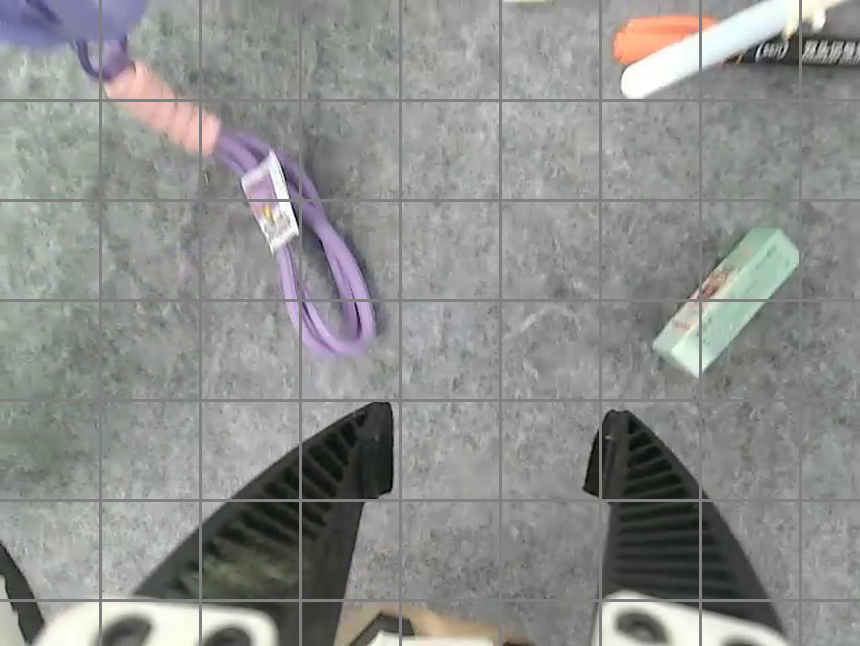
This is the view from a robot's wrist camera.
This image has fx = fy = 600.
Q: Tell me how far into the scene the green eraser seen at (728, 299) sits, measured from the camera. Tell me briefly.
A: 22.5cm, roughly.
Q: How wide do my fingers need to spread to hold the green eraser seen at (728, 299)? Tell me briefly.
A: Close to 2.1cm.
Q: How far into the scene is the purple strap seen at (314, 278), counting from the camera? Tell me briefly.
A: Roughly 24.4cm from the viewpoint.
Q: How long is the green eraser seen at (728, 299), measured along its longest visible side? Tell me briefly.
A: 6.1cm or so.
